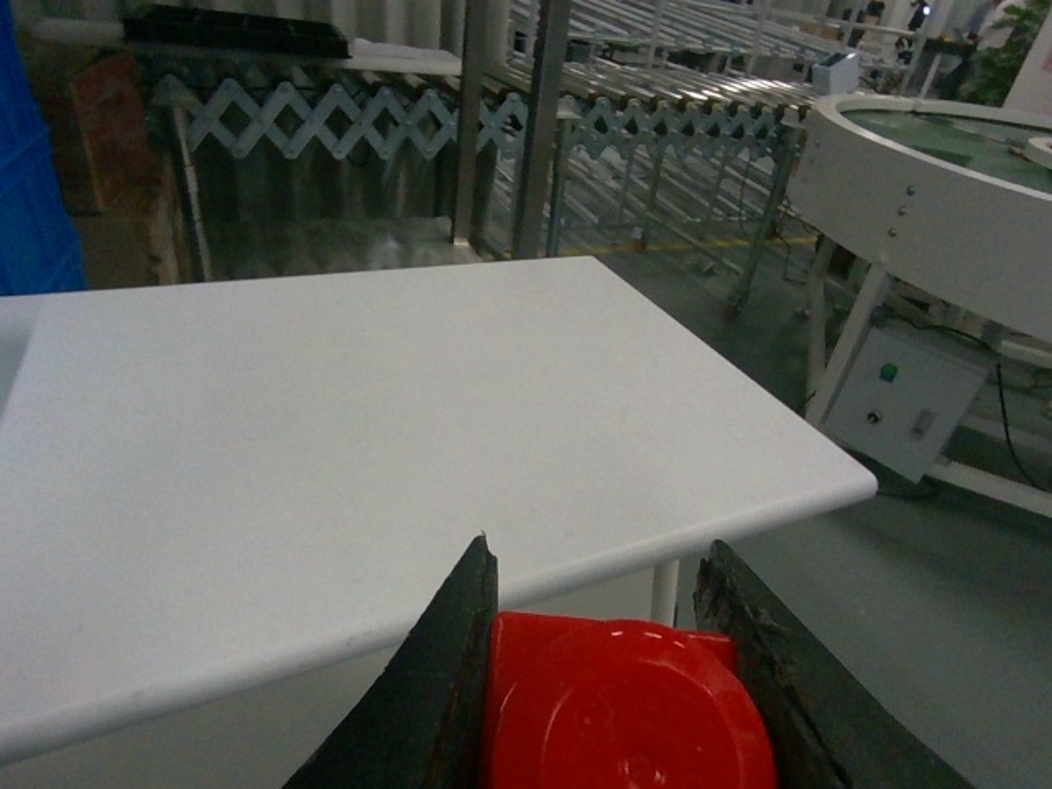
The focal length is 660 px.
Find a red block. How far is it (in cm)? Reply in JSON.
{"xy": [633, 709], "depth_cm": 6.5}
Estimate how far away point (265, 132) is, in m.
1.49
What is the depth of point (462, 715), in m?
0.07
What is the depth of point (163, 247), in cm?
110.2
